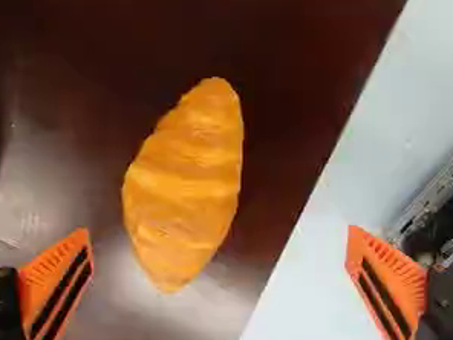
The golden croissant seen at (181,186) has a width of 6.3 centimetres.
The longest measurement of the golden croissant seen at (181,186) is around 11.3 centimetres.
